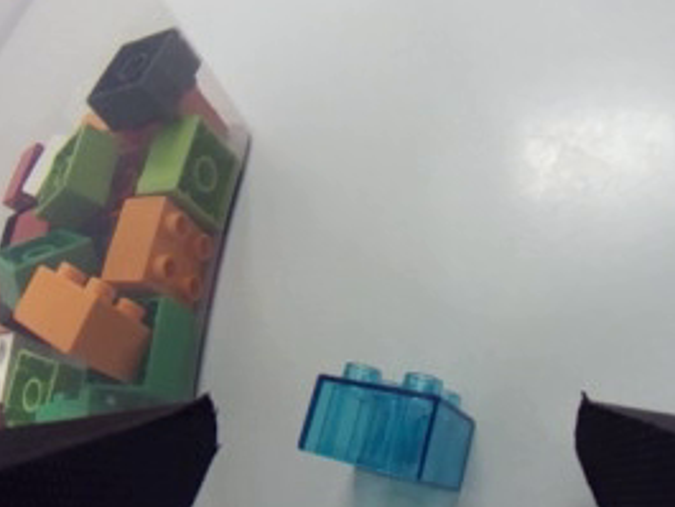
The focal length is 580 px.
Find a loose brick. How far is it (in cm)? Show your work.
Position in the image: (388, 424)
Endpoints: (377, 475), (402, 381)
Span in pixels = √((402 - 377)² + (475 - 381)²) = 97 px
Physical span ≈ 2.2 cm
Distance from the camera = focal length · physical span / span in pixels = 580 · 2.2 / 97 = 13.2 cm
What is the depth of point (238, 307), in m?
0.193
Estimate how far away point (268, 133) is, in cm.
22.4
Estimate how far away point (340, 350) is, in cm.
17.1
